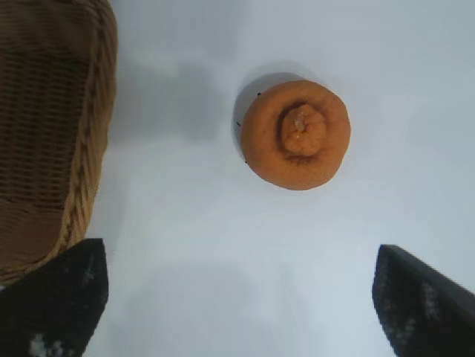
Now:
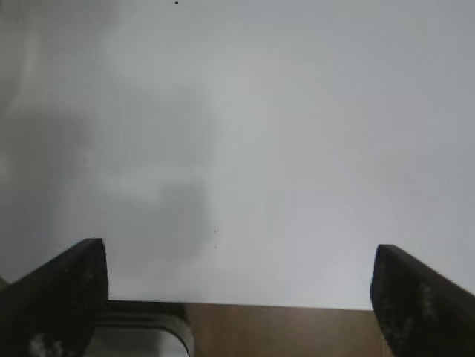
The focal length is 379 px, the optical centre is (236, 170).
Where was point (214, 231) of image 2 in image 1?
out of view
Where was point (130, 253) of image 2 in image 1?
out of view
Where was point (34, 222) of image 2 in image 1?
out of view
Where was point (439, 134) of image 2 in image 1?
out of view
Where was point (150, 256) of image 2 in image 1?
out of view
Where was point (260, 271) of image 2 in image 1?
out of view
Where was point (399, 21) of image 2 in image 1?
out of view
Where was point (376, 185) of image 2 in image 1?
out of view
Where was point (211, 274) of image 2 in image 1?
out of view
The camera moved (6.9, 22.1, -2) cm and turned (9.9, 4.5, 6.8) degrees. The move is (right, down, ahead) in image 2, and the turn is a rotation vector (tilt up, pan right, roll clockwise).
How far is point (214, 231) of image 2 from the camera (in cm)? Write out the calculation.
Match in image 1: out of view, so can't triangulate
Depth by eye ≈ 31.8 cm
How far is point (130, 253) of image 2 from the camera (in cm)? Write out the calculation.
Match in image 1: out of view, so can't triangulate
Depth by eye ≈ 31.6 cm
